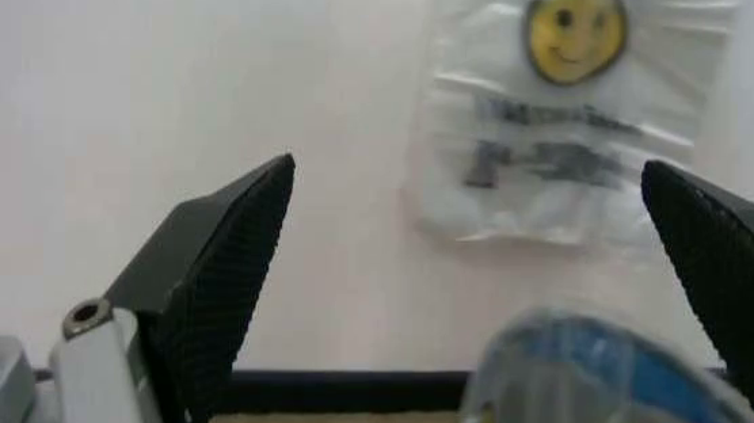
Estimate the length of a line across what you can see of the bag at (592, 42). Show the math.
Real size ≈ 28.7 cm
Endpoints: (430, 19), (720, 61)
Size in the image = √((720 - 430)² + (61 - 19)²) = 293 px
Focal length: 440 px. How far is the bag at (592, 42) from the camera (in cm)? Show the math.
Distance = focal length · real size / size in the image = 440 · 28.7 / 293 = 43.1 cm
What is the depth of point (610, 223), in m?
0.513
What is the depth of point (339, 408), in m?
0.585
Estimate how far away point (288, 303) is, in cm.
52.3
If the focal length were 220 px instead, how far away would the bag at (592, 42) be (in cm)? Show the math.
Distance = focal length · real size / size in the image = 220 · 28.7 / 293 = 21.5 cm
